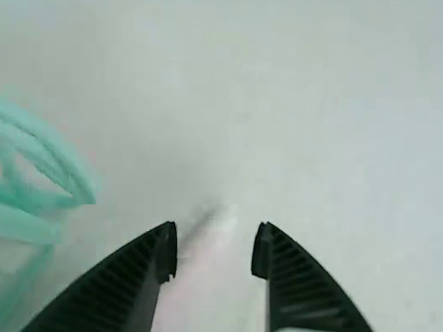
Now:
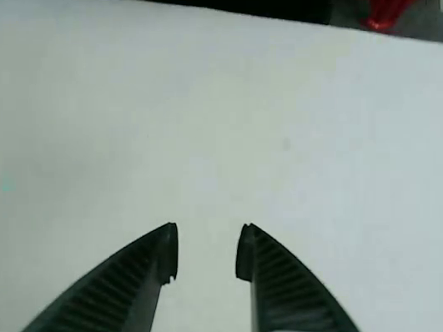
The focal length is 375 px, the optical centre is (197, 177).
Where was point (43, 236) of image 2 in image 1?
[213, 191]
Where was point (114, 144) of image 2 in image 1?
[334, 89]
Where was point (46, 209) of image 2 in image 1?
[223, 155]
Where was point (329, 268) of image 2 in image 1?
out of view
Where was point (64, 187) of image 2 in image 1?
[253, 131]
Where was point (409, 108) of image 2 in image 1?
out of view
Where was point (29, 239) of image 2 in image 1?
[193, 190]
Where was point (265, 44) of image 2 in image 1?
out of view
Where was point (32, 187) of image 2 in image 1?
[210, 120]
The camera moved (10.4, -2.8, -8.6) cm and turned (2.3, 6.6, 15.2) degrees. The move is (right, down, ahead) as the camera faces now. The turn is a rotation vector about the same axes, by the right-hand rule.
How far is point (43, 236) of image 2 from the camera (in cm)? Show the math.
Match in image 1: (213, 191)
Lens distortion: small
Without the rotation = (213, 191) rotated by (-2.3, -6.6, -15.2) degrees = (175, 207)
Parallax in x = 175 - 43 = 132 px
Pixels from centre = 175 - 197 = -22 px
Depth = (focal length * move right - pixels from centre * move ahead) / parallax = (375 * 10.4 - (-22) * (-8.6)) / 132 = (3900 - 189.2) / 132 = 3710.8 / 132 = 28.1 cm
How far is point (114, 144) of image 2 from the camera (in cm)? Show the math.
Match in image 1: (334, 89)
Lens distortion: small
Without the rotation = (334, 89) rotated by (-2.3, -6.6, -15.2) degrees = (262, 81)
Parallax in x = 262 - 114 = 148 px
Pixels from centre = 262 - 197 = 65 px
Depth = (focal length * move right - pixels from centre * move ahead) / parallax = (375 * 10.4 - 65 * (-8.6)) / 148 = (3900 - (-559)) / 148 = 4459 / 148 = 30.1 cm
